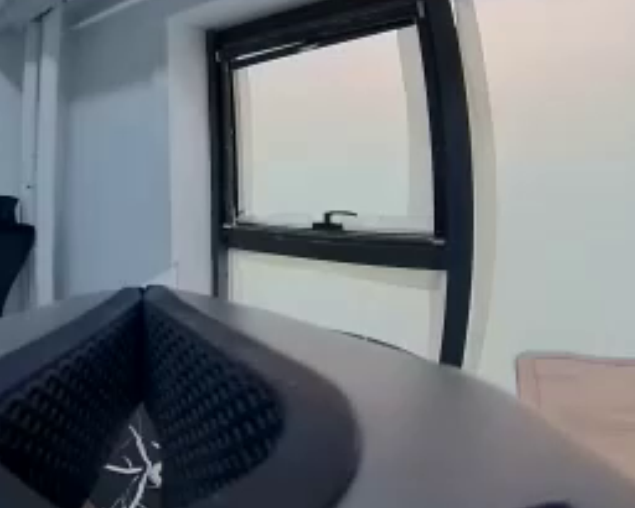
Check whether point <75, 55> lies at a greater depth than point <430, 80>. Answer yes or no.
yes
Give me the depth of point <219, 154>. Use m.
I'd say 1.5 meters.
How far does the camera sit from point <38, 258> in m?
The camera is 1.4 meters from point <38, 258>.
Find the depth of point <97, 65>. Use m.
1.3 meters or so.
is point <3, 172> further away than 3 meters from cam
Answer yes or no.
no
